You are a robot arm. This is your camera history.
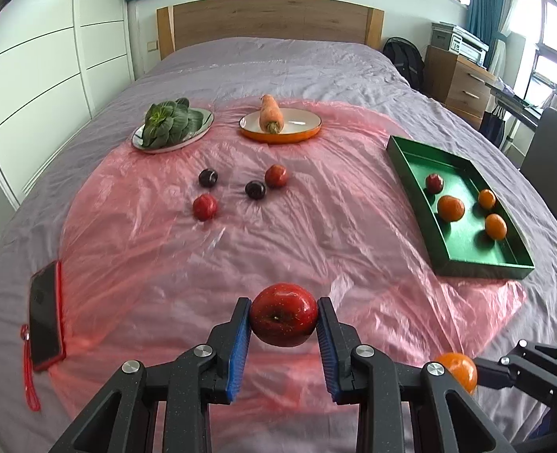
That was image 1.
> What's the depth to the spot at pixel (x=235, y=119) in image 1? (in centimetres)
52.1 cm
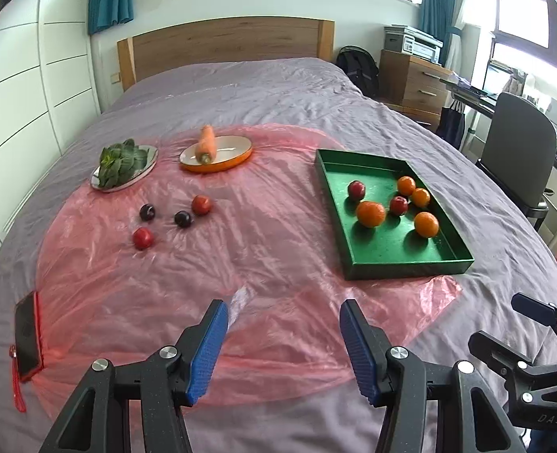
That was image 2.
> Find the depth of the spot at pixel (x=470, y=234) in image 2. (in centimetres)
35.6 cm
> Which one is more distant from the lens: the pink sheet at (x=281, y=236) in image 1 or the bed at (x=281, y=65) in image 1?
the bed
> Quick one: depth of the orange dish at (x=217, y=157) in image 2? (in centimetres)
52.3 cm
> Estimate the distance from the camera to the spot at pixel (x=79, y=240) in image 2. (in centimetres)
31.8 cm
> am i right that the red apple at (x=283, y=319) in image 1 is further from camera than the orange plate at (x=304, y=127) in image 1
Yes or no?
no
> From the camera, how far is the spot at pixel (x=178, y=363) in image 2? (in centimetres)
6.8 cm
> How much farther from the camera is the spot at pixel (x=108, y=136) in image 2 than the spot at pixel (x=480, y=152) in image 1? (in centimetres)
16.9 cm
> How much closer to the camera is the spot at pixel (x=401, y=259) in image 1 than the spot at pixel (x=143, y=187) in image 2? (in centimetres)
19.6 cm
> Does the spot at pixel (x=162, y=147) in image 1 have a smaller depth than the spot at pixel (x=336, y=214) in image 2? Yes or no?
no
